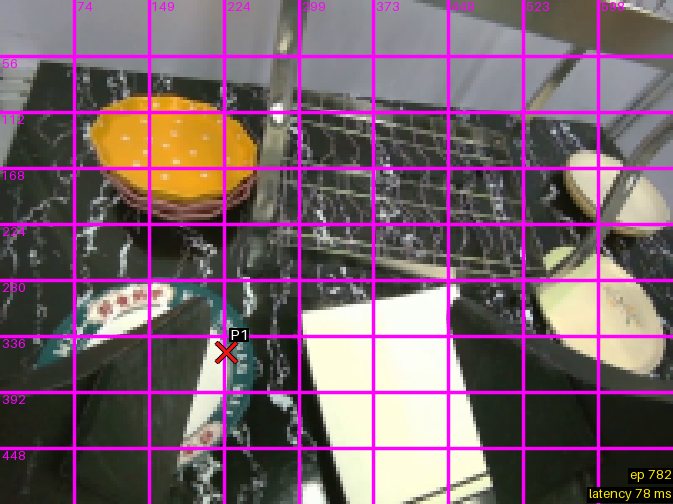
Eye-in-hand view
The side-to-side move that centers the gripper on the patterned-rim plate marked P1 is 11.9 centimeters left.
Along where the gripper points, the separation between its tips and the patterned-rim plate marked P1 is 12.4 centimeters.
